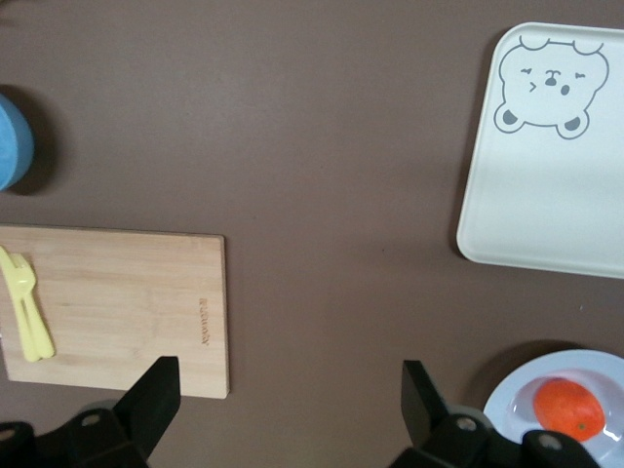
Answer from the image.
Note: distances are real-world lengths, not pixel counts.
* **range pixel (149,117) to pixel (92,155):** 3.6 in.
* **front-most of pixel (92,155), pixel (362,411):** Pixel (92,155).
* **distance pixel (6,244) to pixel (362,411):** 21.2 in.
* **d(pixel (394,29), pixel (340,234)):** 9.4 in.
